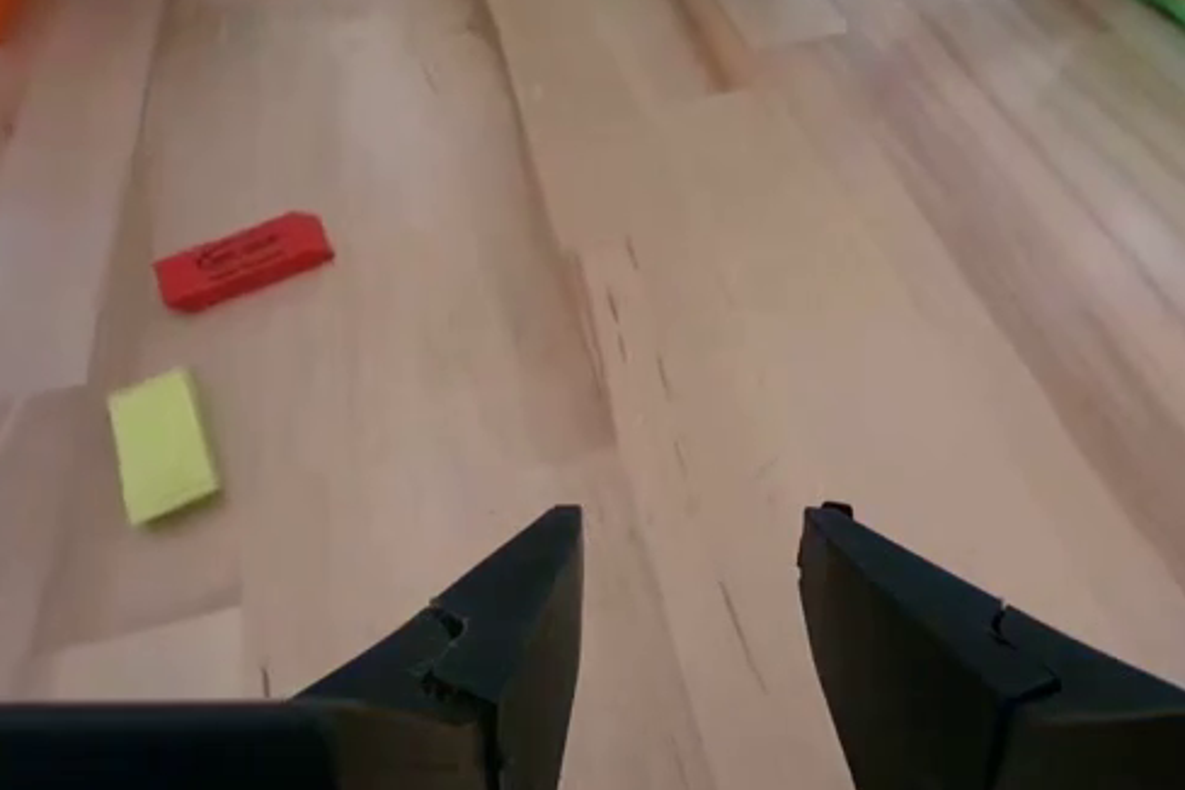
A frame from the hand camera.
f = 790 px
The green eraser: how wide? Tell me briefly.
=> 2.2 centimeters
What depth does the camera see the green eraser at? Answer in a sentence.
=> That's 20.2 centimeters.
